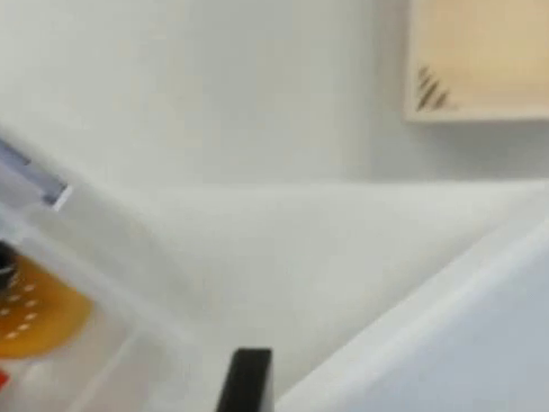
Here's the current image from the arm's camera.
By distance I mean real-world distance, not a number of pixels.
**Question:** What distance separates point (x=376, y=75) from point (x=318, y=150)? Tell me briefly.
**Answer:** I get 38 mm.

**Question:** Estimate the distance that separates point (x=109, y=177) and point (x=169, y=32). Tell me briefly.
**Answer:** My estimate is 63 mm.

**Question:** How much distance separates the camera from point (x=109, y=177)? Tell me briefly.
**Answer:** Its depth is about 343 mm.

